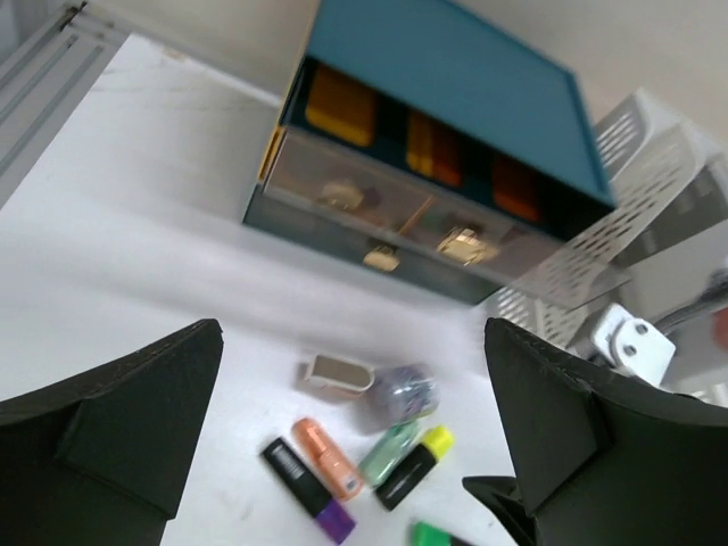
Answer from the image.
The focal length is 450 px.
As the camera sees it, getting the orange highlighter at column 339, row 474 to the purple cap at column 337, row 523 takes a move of 0.1 cm to the left, 3.4 cm down and 2.2 cm back.
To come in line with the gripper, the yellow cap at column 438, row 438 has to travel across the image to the left.
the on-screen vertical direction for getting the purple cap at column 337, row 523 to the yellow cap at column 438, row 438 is up
